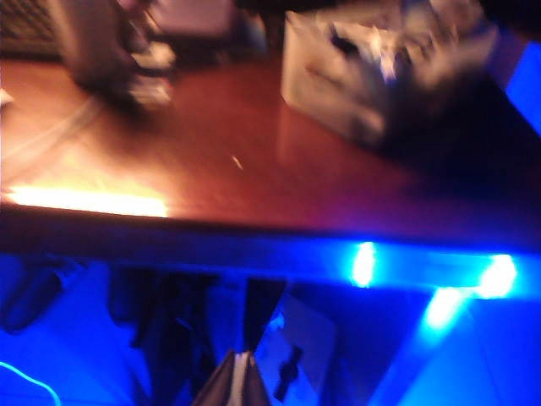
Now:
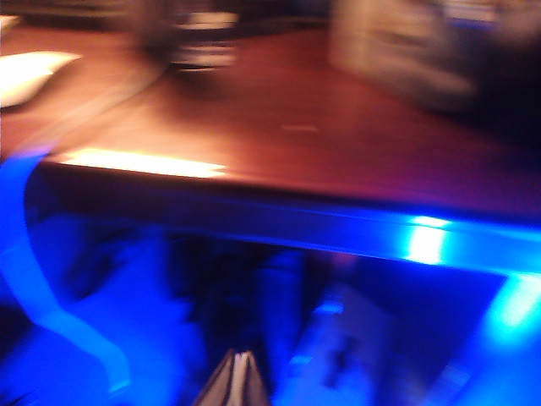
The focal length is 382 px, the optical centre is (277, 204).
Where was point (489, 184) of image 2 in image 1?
[405, 213]
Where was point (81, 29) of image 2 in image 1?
[16, 59]
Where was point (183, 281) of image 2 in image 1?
[127, 305]
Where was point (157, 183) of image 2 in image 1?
[101, 221]
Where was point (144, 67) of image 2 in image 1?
[83, 100]
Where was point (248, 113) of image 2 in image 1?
[190, 149]
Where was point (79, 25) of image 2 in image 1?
[14, 55]
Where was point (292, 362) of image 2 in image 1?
hidden
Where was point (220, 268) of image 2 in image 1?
[166, 289]
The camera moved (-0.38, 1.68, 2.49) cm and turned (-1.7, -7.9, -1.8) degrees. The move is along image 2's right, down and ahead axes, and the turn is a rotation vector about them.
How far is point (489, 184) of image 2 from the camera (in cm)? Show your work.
Match in image 1: (405, 213)
Lens distortion: small
Without the rotation = (405, 213) rotated by (1.7, 7.9, 1.8) degrees = (467, 207)
Parallax in y = 207 - 184 = 23 px
Pixels from centre = 207 - 204 = 3 px
Depth = (focal length * move down - pixels from centre * move ahead) / parallax = (382 * 1.68 - 3 * 2.49) / 23 = (641.76 - 7.47) / 23 = 634.29 / 23 = 27.6 cm
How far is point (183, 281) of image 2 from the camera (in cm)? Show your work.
Match in image 1: (127, 305)
Lens distortion: small
Without the rotation = (127, 305) rotated by (1.7, 7.9, 1.8) degrees = (183, 285)
Parallax in y = 285 - 281 = 4 px, too small to triangulate
Depth: about 105.8 cm
